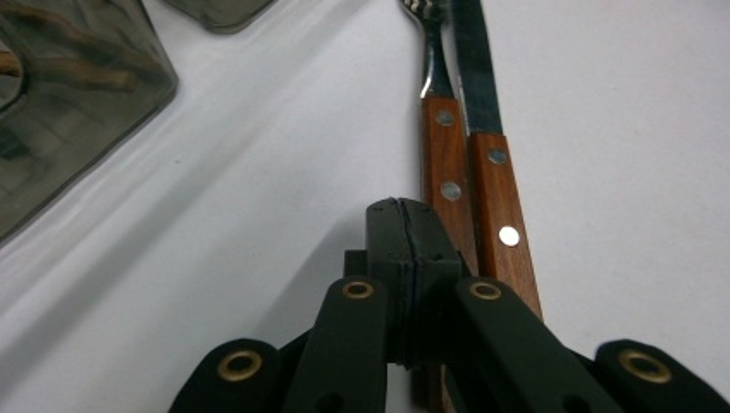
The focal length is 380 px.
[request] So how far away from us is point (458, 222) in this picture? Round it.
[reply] Point (458, 222) has a depth from the camera of 9 cm.
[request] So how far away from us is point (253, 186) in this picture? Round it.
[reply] Point (253, 186) has a depth from the camera of 12 cm.
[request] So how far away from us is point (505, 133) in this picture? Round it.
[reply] Point (505, 133) has a depth from the camera of 14 cm.
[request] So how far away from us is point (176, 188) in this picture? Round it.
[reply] Point (176, 188) has a depth from the camera of 12 cm.
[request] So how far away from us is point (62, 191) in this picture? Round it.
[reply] Point (62, 191) has a depth from the camera of 11 cm.
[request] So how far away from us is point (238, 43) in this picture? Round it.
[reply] Point (238, 43) has a depth from the camera of 14 cm.
